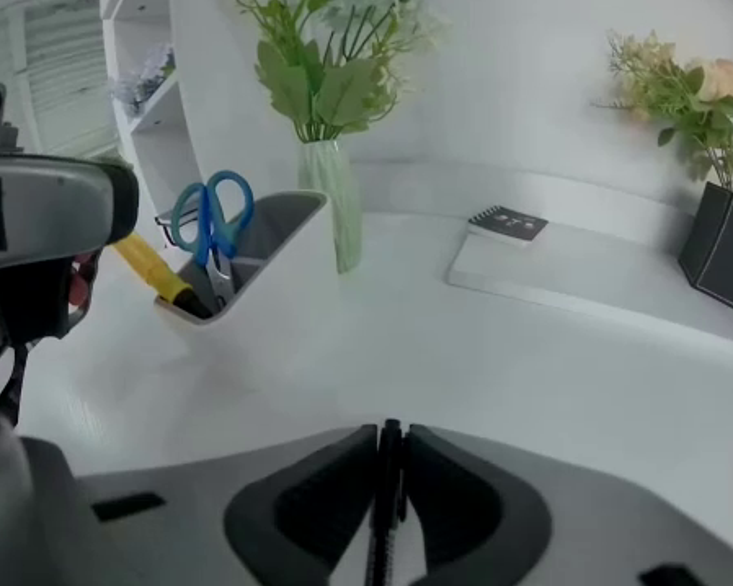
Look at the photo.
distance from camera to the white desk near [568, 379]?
~0.122 m
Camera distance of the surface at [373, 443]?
~0.096 m
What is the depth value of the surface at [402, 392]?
~0.139 m
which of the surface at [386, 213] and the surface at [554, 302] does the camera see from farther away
The surface at [386, 213]
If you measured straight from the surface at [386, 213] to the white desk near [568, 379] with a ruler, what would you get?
~0.375 m
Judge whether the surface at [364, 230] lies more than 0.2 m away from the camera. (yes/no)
Yes
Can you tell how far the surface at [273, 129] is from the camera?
~0.335 m
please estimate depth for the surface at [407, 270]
~0.250 m
